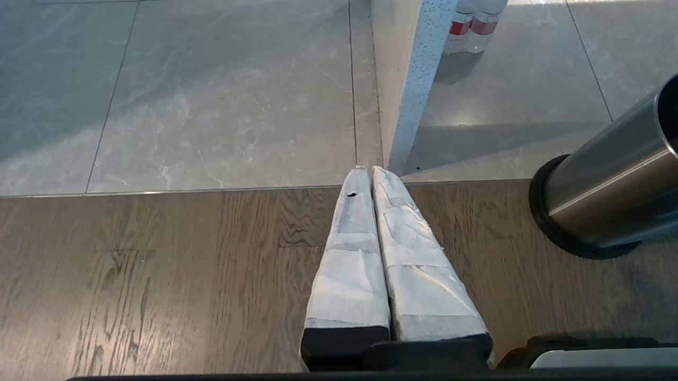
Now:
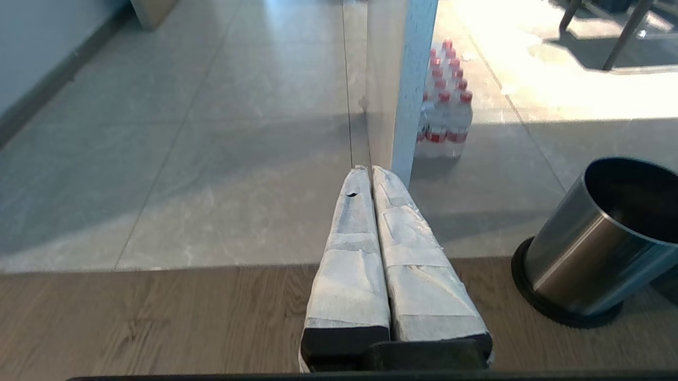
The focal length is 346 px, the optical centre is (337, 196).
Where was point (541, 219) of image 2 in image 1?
[569, 134]
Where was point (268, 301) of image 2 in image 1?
[259, 230]
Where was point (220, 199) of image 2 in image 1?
[196, 108]
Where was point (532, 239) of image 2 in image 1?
[558, 162]
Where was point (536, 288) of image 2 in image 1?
[552, 215]
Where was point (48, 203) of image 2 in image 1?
out of view
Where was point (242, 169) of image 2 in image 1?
[220, 68]
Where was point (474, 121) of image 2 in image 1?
[508, 4]
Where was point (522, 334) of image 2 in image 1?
[530, 264]
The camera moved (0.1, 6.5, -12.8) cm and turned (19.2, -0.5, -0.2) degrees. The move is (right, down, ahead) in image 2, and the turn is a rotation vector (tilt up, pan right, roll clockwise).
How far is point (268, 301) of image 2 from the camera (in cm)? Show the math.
Match in image 1: (259, 230)
Lens distortion: small
Corrected for the turn = (259, 230) rotated by (-19.2, 0.5, 0.2) degrees = (255, 355)
Disparity in y = 355 - 301 = 54 px
Pixels from centre = 355 - 196 = 159 px
Depth = (focal length · move down - pixels from centre · move ahead) / disparity = (346 · 6.5 - 159 · (-12.8)) / 54 = (2249 - (-2035.2)) / 54 = 4284.2 / 54 = 79.3 cm
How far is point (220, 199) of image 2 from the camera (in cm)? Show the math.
Match in image 1: (196, 108)
Lens distortion: small
Corrected for the turn = (196, 108) rotated by (-19.2, 0.5, 0.2) degrees = (203, 225)
Disparity in y = 225 - 199 = 26 px
Pixels from centre = 225 - 196 = 29 px
Depth = (focal length · move down - pixels from centre · move ahead) / disparity = (346 · 6.5 - 29 · (-12.8)) / 26 = (2249 - (-371.2)) / 26 = 2620.2 / 26 = 100.8 cm
